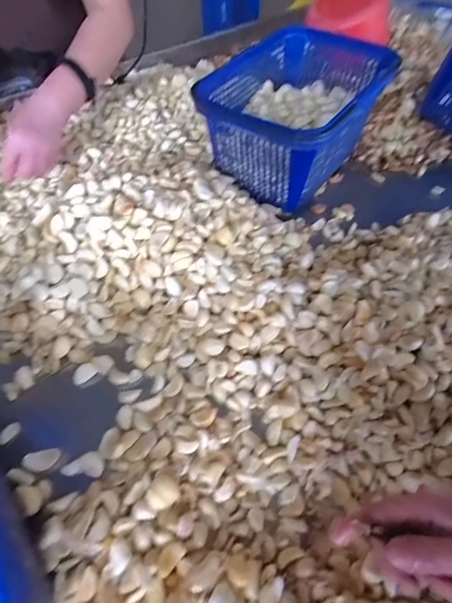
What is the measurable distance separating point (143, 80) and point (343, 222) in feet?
1.846

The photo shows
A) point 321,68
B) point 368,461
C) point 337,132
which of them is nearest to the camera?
point 368,461

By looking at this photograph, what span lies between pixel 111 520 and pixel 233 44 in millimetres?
997

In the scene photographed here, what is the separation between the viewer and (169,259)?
491 millimetres

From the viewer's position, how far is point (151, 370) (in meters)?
0.463

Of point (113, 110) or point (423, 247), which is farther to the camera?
point (113, 110)

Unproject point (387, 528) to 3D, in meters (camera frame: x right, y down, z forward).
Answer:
(0.123, 0.172, 0.272)

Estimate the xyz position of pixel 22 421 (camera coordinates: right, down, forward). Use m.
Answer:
(-0.272, 0.160, 0.479)

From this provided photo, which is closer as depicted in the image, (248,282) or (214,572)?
(214,572)

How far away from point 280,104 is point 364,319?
0.416 metres

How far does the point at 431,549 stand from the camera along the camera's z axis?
0.818 feet

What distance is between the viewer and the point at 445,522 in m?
0.259

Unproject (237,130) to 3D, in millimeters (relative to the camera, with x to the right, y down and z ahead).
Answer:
(17, -259, 542)

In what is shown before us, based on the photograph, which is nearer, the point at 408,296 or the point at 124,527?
the point at 124,527

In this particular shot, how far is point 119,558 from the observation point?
0.332 metres

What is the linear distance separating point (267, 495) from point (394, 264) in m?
0.346

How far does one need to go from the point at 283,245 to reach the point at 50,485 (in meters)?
0.443

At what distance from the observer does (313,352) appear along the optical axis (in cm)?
47.8

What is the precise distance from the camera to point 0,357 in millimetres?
466

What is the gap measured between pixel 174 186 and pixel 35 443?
1.354 ft

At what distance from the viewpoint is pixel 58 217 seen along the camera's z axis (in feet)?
1.581

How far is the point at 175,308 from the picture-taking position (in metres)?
0.490

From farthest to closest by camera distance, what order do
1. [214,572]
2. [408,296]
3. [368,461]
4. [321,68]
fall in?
[321,68]
[408,296]
[368,461]
[214,572]
